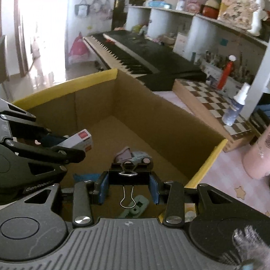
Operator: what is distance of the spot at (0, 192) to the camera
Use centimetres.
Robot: 6.2 centimetres
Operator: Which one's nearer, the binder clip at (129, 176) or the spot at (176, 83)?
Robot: the binder clip at (129, 176)
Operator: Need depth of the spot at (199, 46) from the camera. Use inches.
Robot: 26.2 inches
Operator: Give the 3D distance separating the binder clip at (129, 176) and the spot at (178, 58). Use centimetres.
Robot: 70.0 centimetres
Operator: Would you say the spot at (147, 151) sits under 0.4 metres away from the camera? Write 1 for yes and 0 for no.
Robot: 1
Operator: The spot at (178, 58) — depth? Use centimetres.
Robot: 66.0 centimetres
